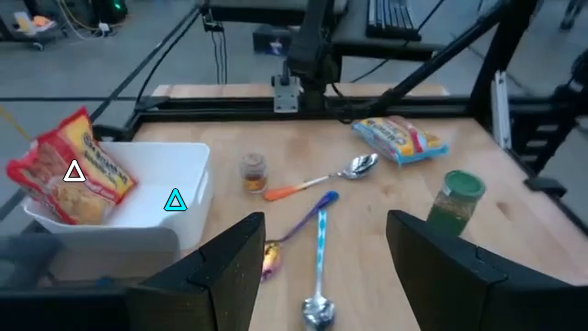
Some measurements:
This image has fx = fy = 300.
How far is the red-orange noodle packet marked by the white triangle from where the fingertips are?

38 centimeters

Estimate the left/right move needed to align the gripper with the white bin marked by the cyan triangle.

20 centimeters left

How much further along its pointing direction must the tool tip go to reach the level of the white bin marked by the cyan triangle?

32 centimeters

